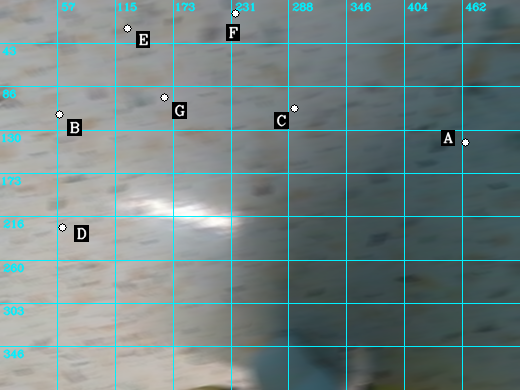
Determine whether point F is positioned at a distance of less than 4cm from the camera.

nope

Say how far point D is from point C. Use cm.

5.8

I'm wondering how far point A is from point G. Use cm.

5.0

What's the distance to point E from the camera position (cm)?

8.3

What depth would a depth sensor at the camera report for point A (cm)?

7.1

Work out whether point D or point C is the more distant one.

point D

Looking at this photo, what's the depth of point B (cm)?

9.4

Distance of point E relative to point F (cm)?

2.0

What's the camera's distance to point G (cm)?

8.5

